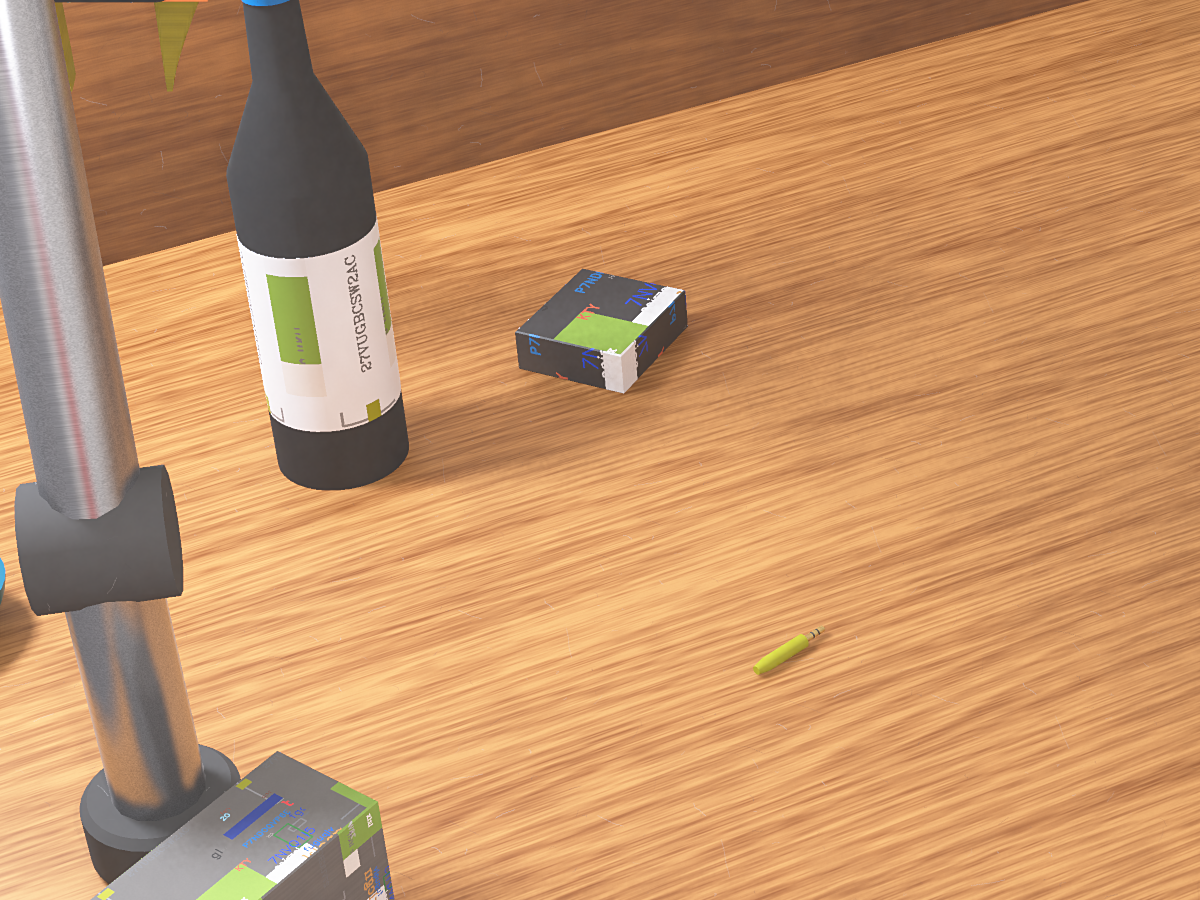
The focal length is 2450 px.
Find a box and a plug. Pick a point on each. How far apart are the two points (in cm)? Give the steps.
Box: pixel (602, 330), depth ≈ 145.1 cm
Plug: pixel (786, 651), depth ≈ 122.1 cm
Gap across the image ≈ 19.4 cm
Depth gap = 145.1 - 122.1 = 23.0 cm
Straight-line distance = √(gap across the image² + depth gap²) = √(19.4² + 23.0²) = 30.1 cm
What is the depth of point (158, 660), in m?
1.068
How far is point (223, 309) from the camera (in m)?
1.560
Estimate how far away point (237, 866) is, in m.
1.026
